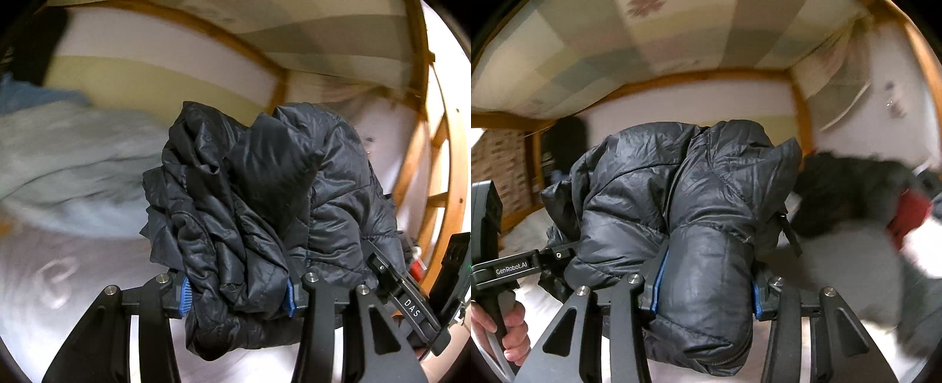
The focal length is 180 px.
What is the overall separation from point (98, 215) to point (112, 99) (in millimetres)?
661

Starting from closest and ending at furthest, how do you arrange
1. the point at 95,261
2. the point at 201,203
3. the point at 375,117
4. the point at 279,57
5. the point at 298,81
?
the point at 201,203, the point at 95,261, the point at 375,117, the point at 279,57, the point at 298,81

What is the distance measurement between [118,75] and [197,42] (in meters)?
0.48

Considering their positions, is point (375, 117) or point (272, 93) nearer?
point (375, 117)

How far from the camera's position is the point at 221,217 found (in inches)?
4.35

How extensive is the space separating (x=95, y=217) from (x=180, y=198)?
1.482ft

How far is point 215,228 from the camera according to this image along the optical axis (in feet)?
0.36

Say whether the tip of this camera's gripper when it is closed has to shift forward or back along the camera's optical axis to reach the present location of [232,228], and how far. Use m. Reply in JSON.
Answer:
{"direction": "back", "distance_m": 0.021}

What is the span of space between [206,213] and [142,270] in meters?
0.37

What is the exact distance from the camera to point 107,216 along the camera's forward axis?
16.34 inches

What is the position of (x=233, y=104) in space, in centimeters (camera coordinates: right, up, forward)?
(-0.2, 61.3, 109.9)

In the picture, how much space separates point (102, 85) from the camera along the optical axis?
60.6 cm

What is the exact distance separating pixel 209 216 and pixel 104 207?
46.3cm

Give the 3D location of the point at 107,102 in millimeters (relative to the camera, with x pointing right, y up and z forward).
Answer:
(-644, 479, 669)

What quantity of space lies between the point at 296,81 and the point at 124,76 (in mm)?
1074

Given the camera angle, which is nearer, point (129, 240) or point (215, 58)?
point (129, 240)

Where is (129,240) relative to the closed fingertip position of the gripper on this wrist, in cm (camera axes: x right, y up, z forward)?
(-29.0, -8.9, 30.9)

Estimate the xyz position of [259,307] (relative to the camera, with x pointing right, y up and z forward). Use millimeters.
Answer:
(15, -62, 88)

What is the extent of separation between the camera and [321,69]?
0.75 metres

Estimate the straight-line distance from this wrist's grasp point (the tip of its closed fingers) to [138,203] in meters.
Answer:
0.45

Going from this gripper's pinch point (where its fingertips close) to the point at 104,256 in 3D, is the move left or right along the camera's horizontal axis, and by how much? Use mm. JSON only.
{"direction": "left", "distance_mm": 325}

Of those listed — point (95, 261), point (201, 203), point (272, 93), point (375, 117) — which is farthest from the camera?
point (272, 93)

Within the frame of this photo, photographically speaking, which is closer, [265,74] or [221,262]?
[221,262]

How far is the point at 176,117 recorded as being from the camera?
0.94 metres

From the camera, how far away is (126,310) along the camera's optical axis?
0.06 meters

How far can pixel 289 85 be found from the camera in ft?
3.51

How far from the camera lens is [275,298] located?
88mm
